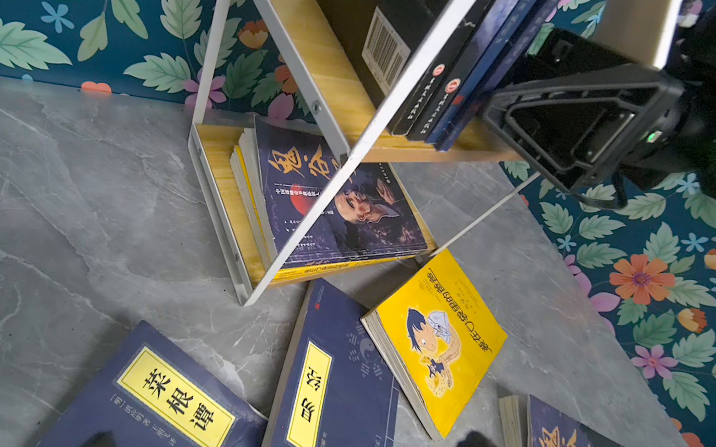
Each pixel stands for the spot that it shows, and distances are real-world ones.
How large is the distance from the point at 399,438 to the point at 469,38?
33.1cm

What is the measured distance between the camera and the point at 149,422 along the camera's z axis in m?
0.222

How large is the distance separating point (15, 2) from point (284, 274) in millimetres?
358

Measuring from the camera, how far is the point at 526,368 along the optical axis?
0.534 m

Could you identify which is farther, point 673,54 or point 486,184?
point 486,184

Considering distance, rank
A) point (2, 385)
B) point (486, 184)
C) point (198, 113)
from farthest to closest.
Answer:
point (486, 184) > point (198, 113) > point (2, 385)

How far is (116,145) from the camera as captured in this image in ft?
1.131

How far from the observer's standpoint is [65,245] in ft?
0.861

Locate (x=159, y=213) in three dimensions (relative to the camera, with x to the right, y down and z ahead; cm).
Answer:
(-20.7, -1.1, 33.2)

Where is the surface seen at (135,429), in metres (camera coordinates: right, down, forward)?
(-0.159, 0.138, 0.214)

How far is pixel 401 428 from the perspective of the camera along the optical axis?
36.2 centimetres

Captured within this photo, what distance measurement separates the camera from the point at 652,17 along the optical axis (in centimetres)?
23.7

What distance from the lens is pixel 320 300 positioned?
37.2 cm

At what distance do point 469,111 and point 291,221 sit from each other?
18.0 cm

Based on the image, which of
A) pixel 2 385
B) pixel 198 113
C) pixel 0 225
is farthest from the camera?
pixel 198 113

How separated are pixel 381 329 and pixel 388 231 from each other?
0.348ft

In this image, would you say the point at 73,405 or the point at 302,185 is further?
the point at 302,185

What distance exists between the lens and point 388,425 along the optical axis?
34.3cm

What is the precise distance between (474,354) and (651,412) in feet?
1.336

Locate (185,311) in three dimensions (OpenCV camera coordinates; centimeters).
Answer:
(-16.0, 7.6, 29.4)

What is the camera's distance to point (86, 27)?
13.42 inches

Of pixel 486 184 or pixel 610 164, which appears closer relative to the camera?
pixel 610 164

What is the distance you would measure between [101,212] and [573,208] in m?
0.885
